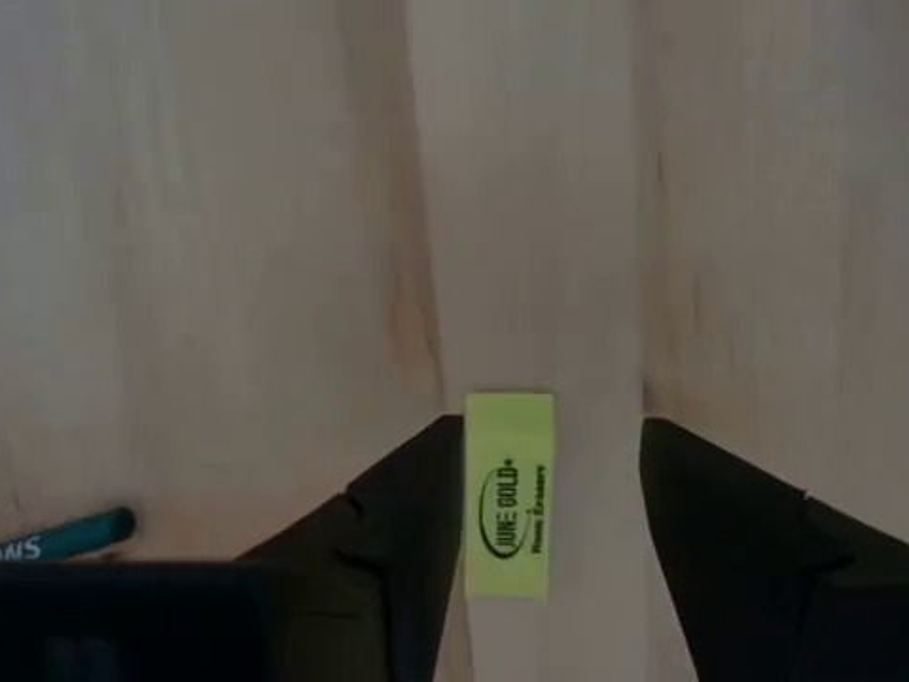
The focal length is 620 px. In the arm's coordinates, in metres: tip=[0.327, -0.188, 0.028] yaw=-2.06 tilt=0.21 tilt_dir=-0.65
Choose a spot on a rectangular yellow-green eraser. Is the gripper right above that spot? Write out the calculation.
Rectangular yellow-green eraser: pixel (510, 417)
Spot straight below the gripper: (545, 406)
Error right in the image ≈ -0.009 m
Error up in the image ≈ -0.002 m
Image right, in the arm's axes = (cos(yaw), sin(yaw)) = (cos(-2.06), sin(-2.06)) = (-0.470, -0.883)
Image up, in the arm's axes = (-sin(yaw), cos(yaw)) = (0.883, -0.470)
Move = error right * image right + error up * image up = -0.009 * (-0.470, -0.883) + (-0.002) * (0.883, -0.470) = (0.002, 0.009) m
New position = tip + move = (0.327, -0.188) + (0.002, 0.009) = (0.329, -0.179) m
Length of the move = sqrt(0.002^2 + 0.009^2) = 0.009 m
Lined up (within 0.02 m)? 0.009 < 0.02, so yes
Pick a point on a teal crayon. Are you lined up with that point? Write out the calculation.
Teal crayon: pixel (76, 538)
Spot straight below the gripper: (545, 406)
Error right in the image ≈ -0.111 m
Error up in the image ≈ -0.030 m
Image right, in the arm's axes = (cos(yaw), sin(yaw)) = (cos(-2.06), sin(-2.06)) = (-0.470, -0.883)
Image up, in the arm's axes = (-sin(yaw), cos(yaw)) = (0.883, -0.470)
Move = error right * image right + error up * image up = -0.111 * (-0.470, -0.883) + (-0.030) * (0.883, -0.470) = (0.026, 0.112) m
New position = tip + move = (0.327, -0.188) + (0.026, 0.112) = (0.353, -0.076) m
Length of the move = sqrt(0.026^2 + 0.112^2) = 0.115 m
Lined up (within 0.02 m)? 0.115 >= 0.02, so no
